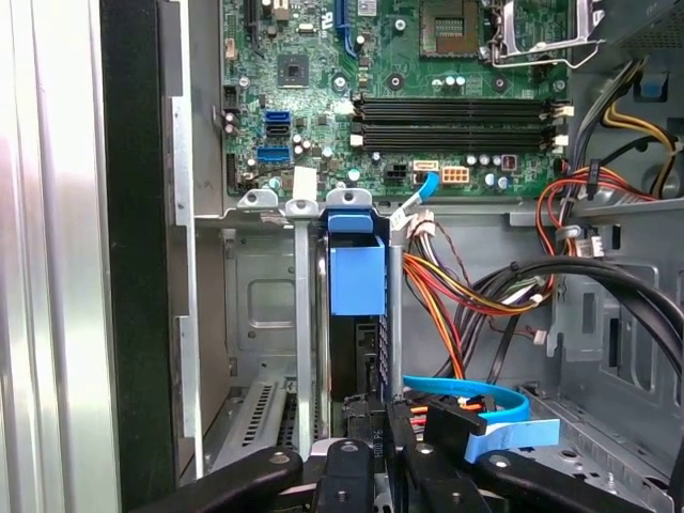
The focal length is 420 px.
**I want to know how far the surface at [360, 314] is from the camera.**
16.2 cm

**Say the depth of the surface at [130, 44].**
13.7 cm

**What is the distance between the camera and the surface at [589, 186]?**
26.9 cm

